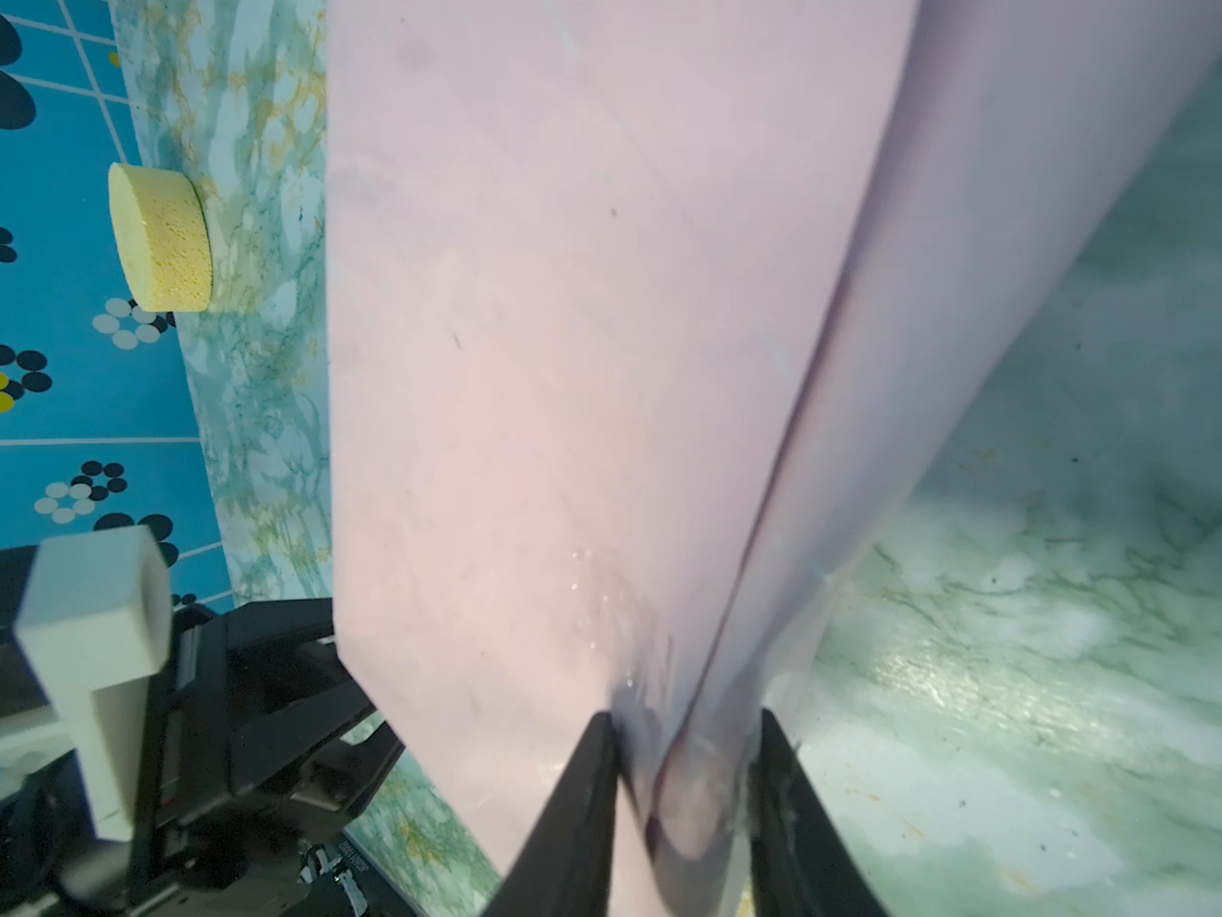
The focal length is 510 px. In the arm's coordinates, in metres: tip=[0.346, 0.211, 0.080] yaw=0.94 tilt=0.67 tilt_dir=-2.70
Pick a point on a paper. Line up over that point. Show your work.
Paper: pixel (578, 357)
Spot straight below the gripper: (673, 737)
Offset right in the picture ≈ -0.014 m
Offset up in the picture ≈ 0.064 m
Picture right, in the arm's axes = (cos(yaw), sin(yaw)) = (cos(0.94), sin(0.94)) = (0.590, 0.808)
Picture up, in the arm's axes = (-sin(yaw), cos(yaw)) = (-0.808, 0.590)
Move = offset right · picture right + offset up · picture up = -0.014 · (0.590, 0.808) + 0.064 · (-0.808, 0.590) = (-0.060, 0.026) m
Target = tip + move = (0.346, 0.211) + (-0.060, 0.026) = (0.286, 0.237) m
Distance to move = √((-0.060)² + 0.026²) = 0.065 m
Lined up before moving (within 0.02 m)? 0.065 ≥ 0.02, so no
